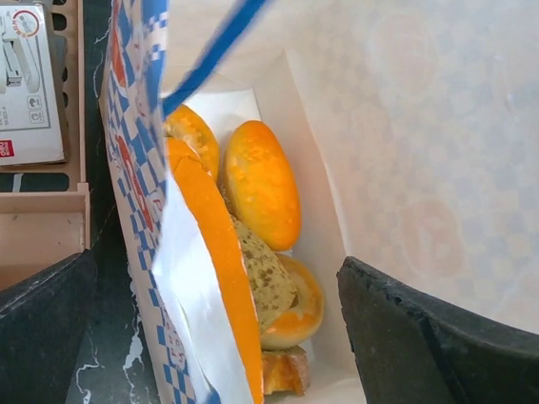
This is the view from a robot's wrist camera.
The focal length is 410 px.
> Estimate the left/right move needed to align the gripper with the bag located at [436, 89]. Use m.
0.125 m right.
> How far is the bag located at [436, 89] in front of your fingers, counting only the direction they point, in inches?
Roughly 4.8 in.
